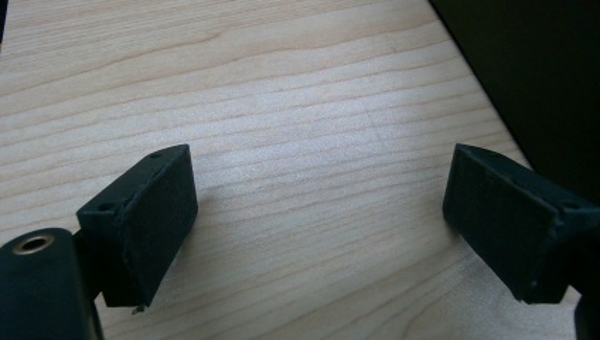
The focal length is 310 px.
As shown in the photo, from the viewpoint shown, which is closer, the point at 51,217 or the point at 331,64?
the point at 51,217

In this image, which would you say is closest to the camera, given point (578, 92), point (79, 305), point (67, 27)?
point (79, 305)

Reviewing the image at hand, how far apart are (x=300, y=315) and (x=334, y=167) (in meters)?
0.049

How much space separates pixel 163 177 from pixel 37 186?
0.066 m

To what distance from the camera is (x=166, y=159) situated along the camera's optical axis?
76mm

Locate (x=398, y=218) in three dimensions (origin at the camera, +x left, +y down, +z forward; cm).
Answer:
(-3.3, 1.6, 10.2)

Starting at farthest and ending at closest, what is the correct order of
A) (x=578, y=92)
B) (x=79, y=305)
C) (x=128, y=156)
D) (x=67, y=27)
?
(x=67, y=27) > (x=128, y=156) > (x=578, y=92) > (x=79, y=305)

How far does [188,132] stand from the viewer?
0.371 feet

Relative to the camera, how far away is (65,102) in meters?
0.117

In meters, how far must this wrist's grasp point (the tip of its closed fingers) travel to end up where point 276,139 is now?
0.026

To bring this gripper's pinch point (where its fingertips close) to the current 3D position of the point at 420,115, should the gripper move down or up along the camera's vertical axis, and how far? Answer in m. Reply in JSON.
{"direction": "up", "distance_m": 0.028}

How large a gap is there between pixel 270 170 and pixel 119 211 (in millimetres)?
56

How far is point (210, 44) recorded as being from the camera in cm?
13.0

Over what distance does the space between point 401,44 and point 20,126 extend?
15.4cm

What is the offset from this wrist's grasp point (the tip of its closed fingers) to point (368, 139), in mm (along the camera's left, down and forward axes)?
(-15, -18, 1)

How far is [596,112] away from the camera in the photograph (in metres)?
0.084

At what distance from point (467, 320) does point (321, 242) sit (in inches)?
1.90

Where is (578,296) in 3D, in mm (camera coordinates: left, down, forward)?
(-80, 36, 87)

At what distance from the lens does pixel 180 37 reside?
0.430 ft

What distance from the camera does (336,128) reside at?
115 millimetres

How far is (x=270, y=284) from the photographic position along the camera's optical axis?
0.093 m

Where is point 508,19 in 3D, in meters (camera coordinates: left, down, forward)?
(-0.072, -0.051, 0.104)

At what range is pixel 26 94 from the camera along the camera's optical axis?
11.8 centimetres

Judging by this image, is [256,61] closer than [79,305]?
No

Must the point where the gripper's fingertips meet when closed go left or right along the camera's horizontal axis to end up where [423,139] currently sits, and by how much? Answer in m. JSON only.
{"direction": "right", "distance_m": 0.036}

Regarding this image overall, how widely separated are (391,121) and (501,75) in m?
0.043
